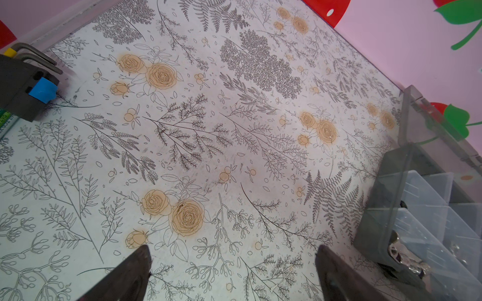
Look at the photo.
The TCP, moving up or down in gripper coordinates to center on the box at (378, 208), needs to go 3.6 inches down.
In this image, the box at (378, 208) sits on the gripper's right.
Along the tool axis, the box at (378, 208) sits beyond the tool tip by 5.2 inches.
